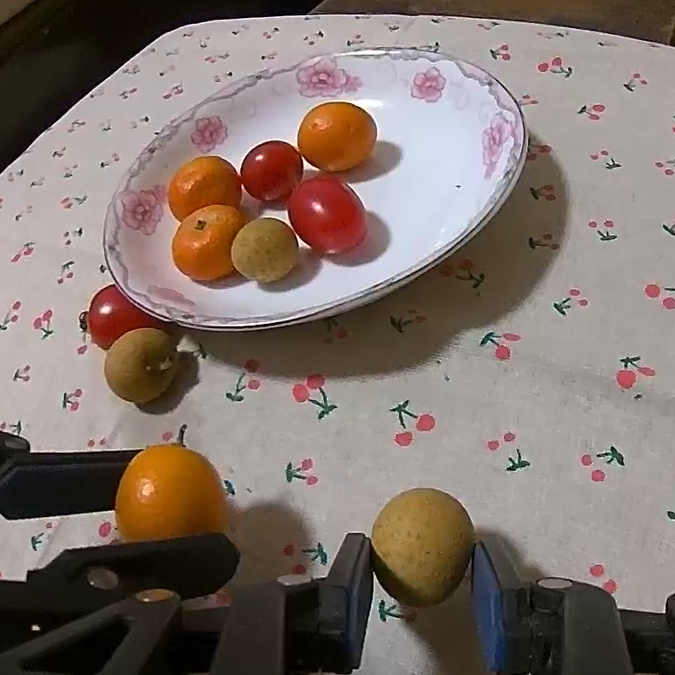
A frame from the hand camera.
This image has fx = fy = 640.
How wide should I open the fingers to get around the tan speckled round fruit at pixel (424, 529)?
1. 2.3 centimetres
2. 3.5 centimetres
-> 1
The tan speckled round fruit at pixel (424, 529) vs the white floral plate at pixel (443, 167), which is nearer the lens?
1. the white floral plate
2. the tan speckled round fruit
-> 2
